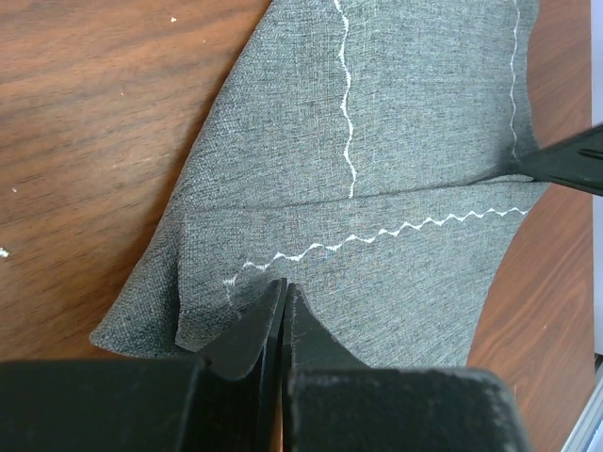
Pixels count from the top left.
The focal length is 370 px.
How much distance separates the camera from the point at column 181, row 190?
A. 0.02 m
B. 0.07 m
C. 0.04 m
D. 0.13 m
D. 0.13 m
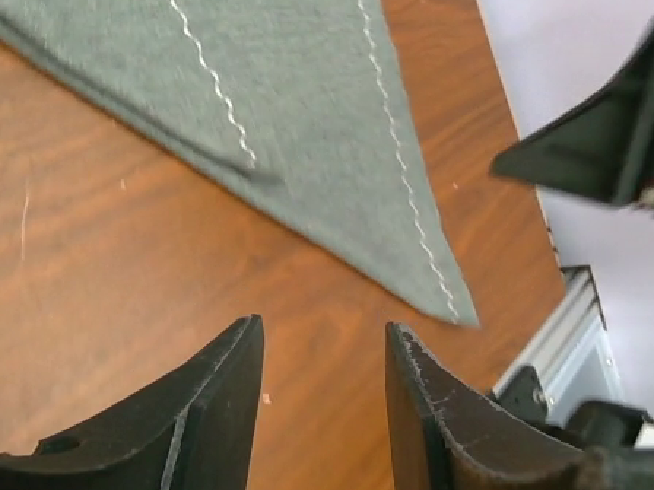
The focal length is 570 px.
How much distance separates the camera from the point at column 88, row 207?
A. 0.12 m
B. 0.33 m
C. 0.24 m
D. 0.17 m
B. 0.33 m
